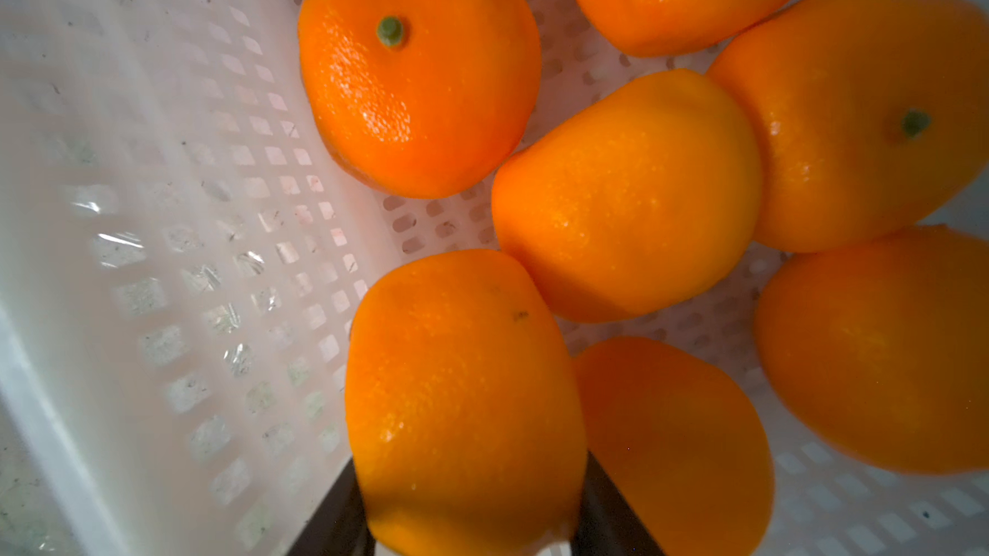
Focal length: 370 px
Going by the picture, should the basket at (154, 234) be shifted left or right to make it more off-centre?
left
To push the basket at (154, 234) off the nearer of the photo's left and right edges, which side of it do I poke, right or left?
right
